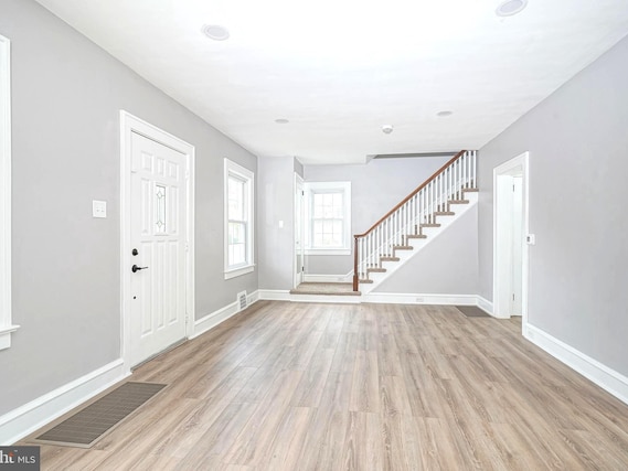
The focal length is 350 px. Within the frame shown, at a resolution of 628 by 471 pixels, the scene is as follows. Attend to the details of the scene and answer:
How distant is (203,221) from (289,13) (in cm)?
282

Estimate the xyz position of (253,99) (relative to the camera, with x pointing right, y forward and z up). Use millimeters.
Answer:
(-645, 3761, 1444)

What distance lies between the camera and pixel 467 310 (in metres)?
5.67

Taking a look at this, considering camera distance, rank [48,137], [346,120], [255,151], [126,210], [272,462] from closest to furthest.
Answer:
[272,462] < [48,137] < [126,210] < [346,120] < [255,151]

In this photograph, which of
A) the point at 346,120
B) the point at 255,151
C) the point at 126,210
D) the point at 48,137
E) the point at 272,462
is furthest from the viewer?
the point at 255,151

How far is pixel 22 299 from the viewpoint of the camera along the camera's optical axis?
2139 mm

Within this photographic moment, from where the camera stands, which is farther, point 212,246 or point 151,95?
point 212,246

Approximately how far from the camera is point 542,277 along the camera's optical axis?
3.83m

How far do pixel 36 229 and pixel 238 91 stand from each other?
216 cm

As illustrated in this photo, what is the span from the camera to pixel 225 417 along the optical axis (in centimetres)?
238

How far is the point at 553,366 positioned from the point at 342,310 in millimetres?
3073

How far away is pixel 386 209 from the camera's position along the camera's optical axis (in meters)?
7.46

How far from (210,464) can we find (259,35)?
273cm

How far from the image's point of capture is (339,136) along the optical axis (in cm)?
520

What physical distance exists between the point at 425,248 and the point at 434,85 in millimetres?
3412

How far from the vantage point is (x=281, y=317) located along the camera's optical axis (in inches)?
208

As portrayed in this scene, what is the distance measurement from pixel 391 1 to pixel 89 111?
2.27 m

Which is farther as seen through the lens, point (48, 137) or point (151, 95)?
point (151, 95)

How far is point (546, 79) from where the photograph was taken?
10.7 feet

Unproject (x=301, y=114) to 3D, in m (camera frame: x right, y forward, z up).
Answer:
(-0.14, 4.22, 1.45)

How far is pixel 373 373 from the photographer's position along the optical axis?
314cm

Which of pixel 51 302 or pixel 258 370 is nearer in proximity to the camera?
pixel 51 302

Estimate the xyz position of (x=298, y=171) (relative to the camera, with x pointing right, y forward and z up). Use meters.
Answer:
(-0.31, 7.06, 1.28)
